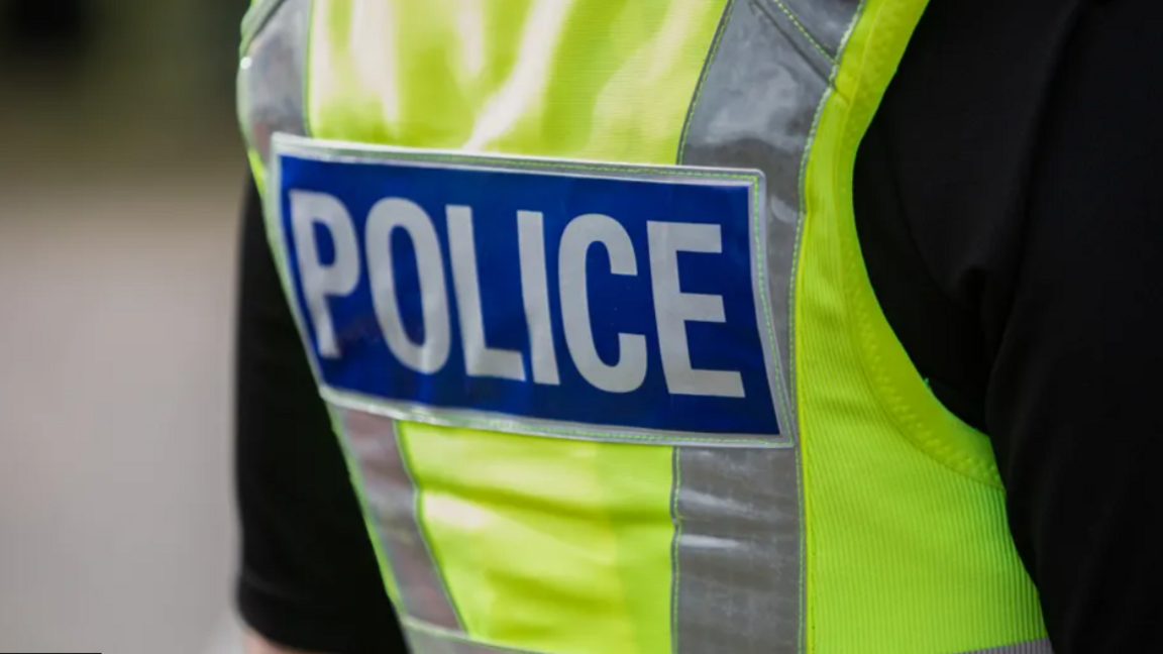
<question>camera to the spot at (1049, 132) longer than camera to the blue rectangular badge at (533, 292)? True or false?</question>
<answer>False.</answer>
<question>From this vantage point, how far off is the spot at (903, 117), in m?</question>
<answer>0.965 metres.</answer>
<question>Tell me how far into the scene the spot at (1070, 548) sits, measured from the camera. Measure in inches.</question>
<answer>37.9 inches.</answer>
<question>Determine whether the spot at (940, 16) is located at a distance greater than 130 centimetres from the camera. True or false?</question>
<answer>False.</answer>
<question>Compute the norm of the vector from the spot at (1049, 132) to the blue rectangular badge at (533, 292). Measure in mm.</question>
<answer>252 millimetres.</answer>
